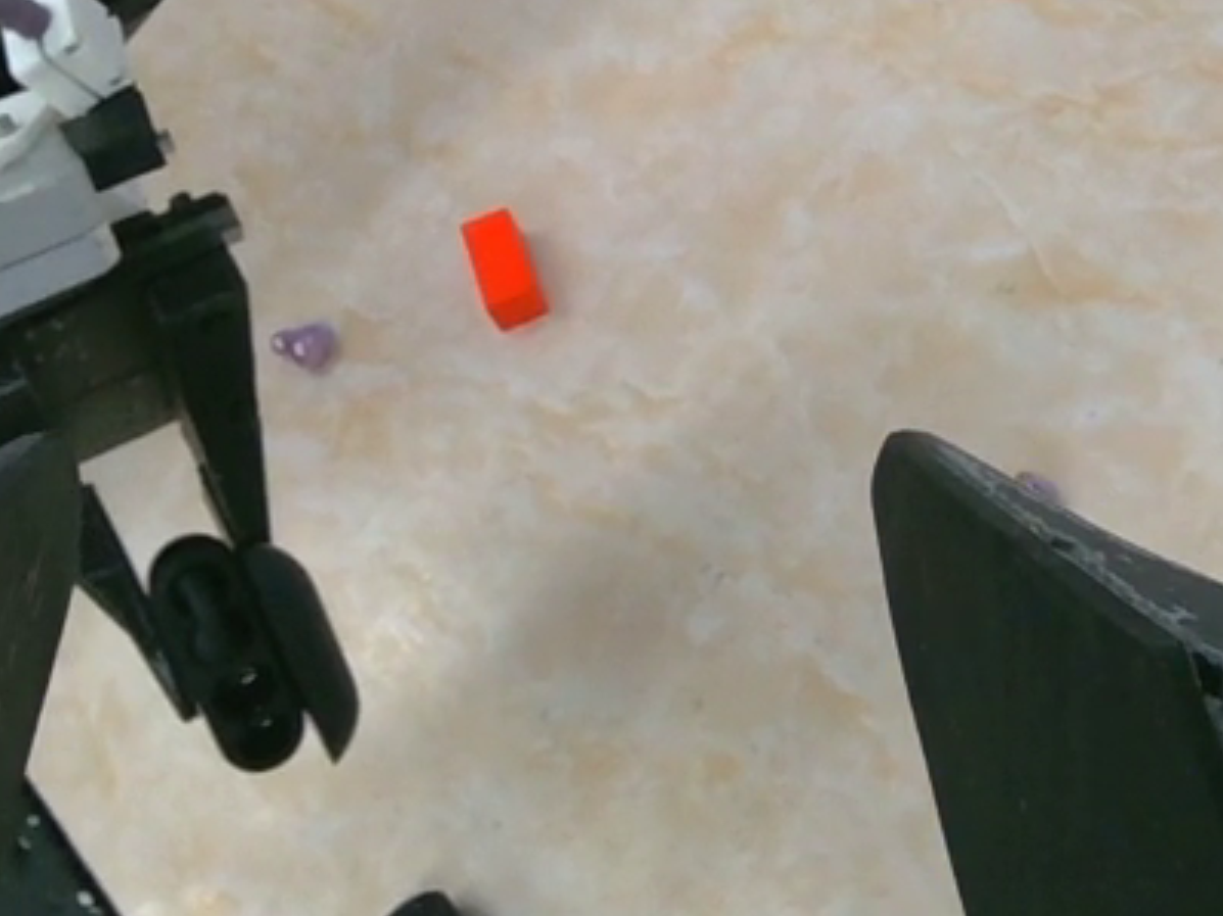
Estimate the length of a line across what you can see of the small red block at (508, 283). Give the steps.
Real size ≈ 5.6 cm
Endpoints: (483, 214), (523, 323)
Size in the image = √((523 - 483)² + (323 - 214)²) = 116 px
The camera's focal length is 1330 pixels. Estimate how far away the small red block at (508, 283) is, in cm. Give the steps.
Depth = focal length · real size / size in the image = 1330 · 5.6 / 116 = 64.2 cm
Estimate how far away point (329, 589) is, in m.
0.586
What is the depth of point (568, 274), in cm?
63.3
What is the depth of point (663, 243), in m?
0.625
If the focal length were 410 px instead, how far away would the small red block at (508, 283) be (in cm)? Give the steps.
Depth = focal length · real size / size in the image = 410 · 5.6 / 116 = 19.8 cm
